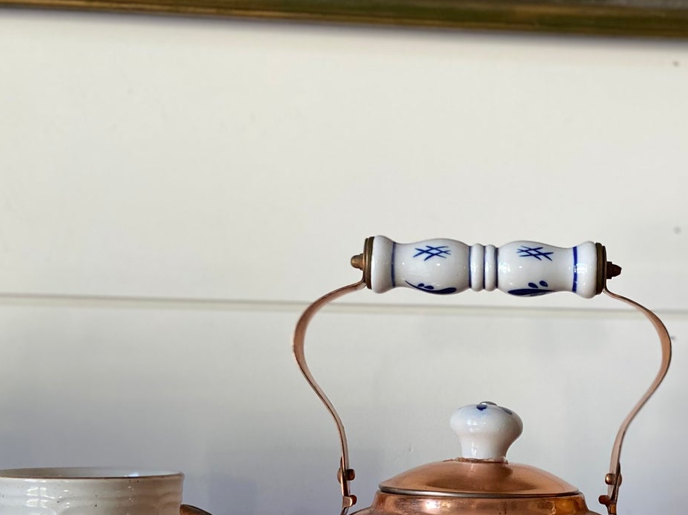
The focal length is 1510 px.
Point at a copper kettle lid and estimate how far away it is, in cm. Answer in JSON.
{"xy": [479, 463], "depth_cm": 67.8}
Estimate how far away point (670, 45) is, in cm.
88.8
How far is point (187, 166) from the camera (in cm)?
87.2
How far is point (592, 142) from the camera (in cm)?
88.5
